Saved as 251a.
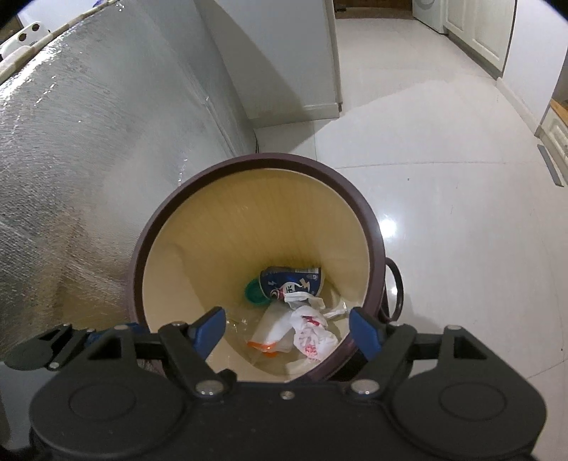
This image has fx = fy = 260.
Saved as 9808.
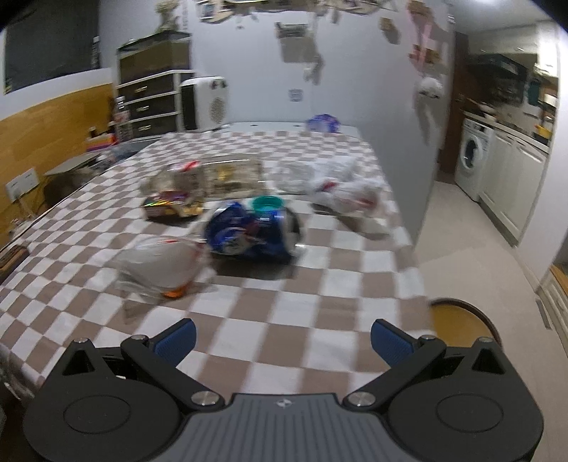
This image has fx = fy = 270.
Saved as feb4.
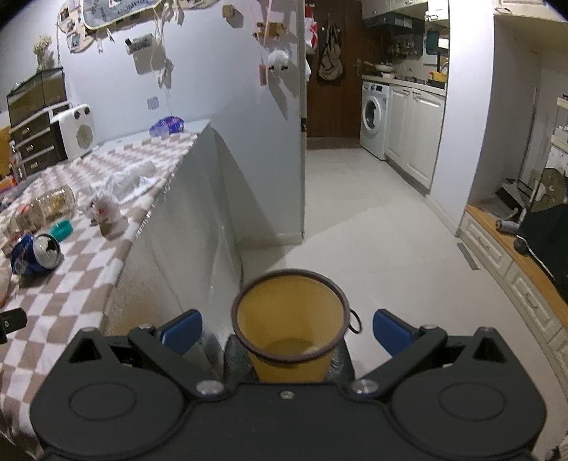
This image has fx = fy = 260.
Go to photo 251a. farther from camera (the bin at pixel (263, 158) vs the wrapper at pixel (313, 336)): wrapper
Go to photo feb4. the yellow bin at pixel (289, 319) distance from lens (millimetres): 712
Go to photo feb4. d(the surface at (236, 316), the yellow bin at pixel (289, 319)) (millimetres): 229
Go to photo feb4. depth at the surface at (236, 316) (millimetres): 520
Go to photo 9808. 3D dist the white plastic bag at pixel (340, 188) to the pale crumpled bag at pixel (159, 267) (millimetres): 251
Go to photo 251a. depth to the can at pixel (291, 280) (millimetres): 412
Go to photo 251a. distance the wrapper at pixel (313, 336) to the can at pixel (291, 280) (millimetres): 111
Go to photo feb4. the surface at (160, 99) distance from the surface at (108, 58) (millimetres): 376
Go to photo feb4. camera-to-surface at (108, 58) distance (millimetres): 753
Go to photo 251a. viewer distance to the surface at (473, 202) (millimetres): 739
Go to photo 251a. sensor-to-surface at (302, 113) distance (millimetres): 1012
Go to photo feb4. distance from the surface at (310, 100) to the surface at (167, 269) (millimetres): 3051
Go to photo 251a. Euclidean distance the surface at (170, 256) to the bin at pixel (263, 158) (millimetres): 155
